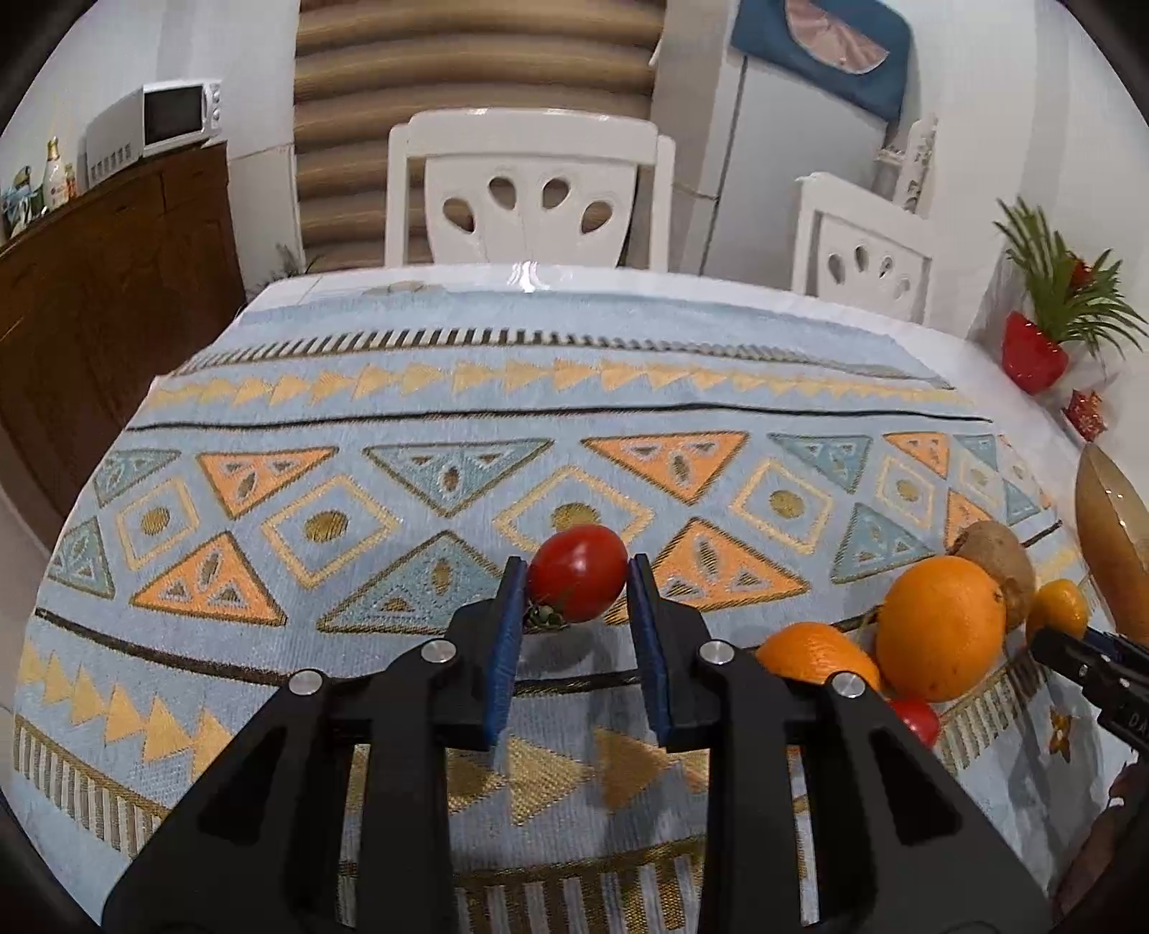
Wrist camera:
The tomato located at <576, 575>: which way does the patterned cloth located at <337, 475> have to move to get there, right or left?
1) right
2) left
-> 1) right
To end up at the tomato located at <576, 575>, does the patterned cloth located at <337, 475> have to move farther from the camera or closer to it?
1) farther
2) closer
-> 2) closer
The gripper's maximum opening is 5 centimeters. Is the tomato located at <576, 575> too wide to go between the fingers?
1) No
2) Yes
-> 1) No
